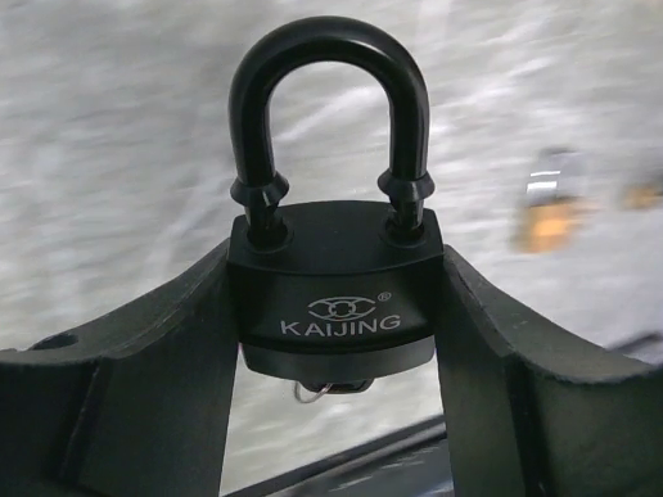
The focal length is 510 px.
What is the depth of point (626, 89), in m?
0.521
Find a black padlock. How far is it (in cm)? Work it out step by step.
Location: (335, 279)
Edges: (235, 200), (423, 200)
Apparent size = 423 - 235 = 188 px
Real size ≈ 4.4 cm
Distance from the camera = focal length · real size / apparent size = 510 · 4.4 / 188 = 11.9 cm
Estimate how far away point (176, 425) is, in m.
0.085
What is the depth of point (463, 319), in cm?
10.1
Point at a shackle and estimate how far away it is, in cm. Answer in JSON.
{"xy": [305, 41], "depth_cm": 9.9}
